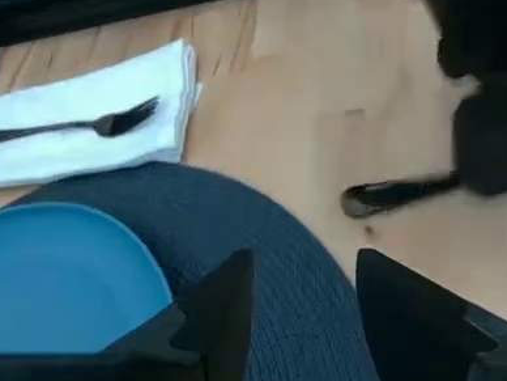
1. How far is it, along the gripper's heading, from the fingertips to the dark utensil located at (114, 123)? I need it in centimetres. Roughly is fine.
25 centimetres
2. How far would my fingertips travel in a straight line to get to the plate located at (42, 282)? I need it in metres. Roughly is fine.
0.24 metres
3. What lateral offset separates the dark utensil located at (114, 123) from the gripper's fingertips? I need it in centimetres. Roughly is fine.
left: 13 centimetres
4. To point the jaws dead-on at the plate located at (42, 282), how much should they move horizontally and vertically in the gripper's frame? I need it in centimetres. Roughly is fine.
left: 16 centimetres, then down: 10 centimetres
